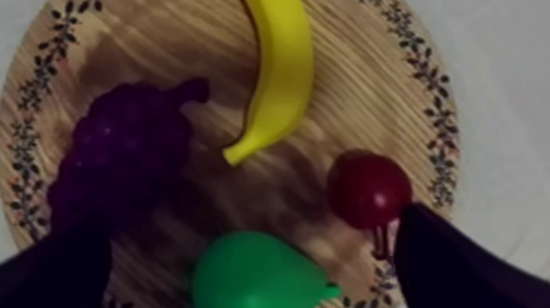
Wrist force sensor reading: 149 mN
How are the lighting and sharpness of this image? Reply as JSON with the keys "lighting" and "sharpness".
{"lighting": "dim", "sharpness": "slightly blurry"}
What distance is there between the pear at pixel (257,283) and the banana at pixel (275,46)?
approximately 135 millimeters
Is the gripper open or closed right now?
It's open.
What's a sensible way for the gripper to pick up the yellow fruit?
Close the fingers gently across the middle of its curved body, rather than gripping it by the tip.
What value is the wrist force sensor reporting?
The wrist force sensor reads 149 mN.
